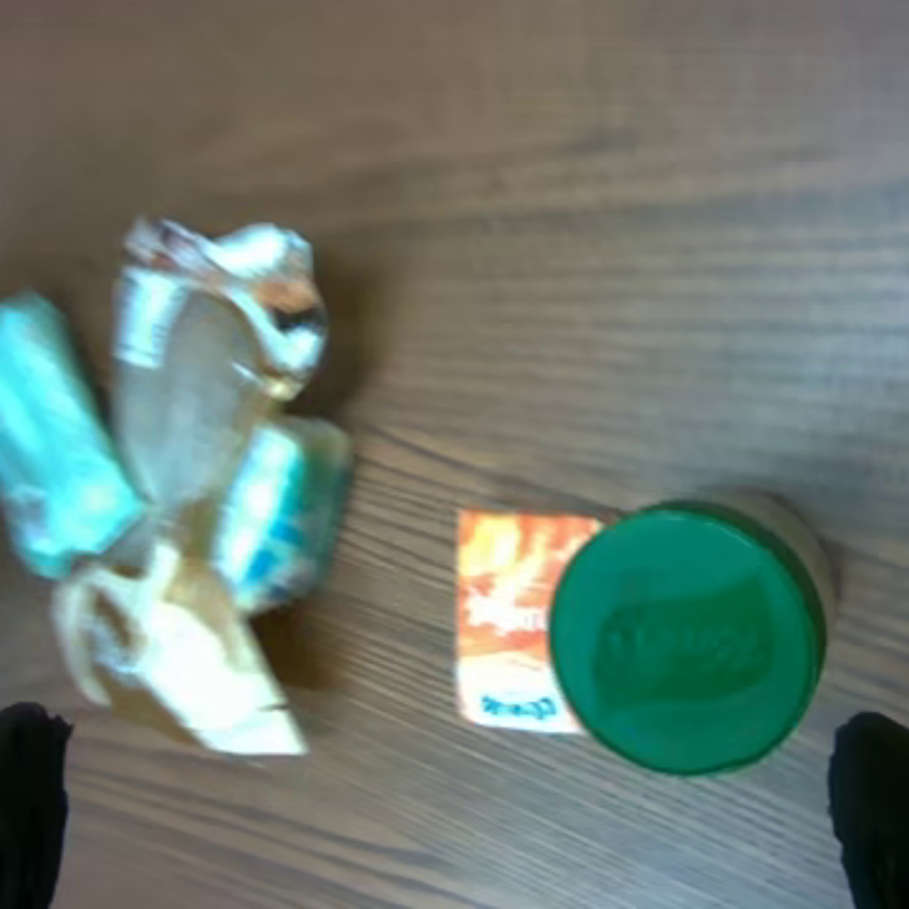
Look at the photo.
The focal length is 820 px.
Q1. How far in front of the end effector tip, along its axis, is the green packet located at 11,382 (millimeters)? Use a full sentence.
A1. Moving straight along its axis, the tool tip reaches the level of the green packet located at 11,382 after 297 mm.

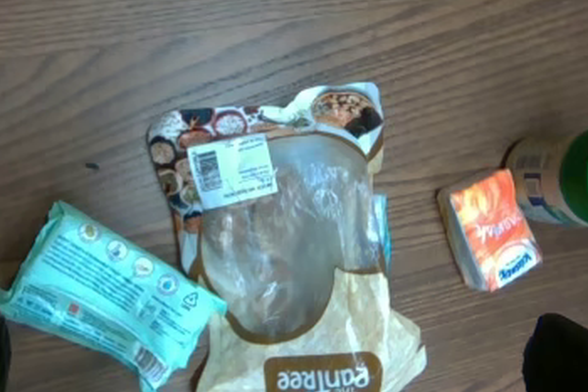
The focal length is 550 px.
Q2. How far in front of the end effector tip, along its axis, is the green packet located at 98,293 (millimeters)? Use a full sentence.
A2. Moving straight along its axis, the tool tip reaches the level of the green packet located at 98,293 after 178 mm.

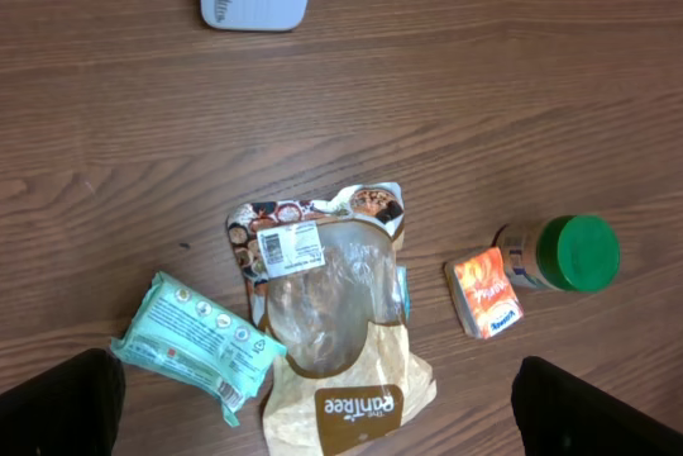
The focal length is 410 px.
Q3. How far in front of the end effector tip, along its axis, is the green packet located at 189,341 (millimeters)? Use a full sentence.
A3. Moving straight along its axis, the tool tip reaches the level of the green packet located at 189,341 after 177 mm.

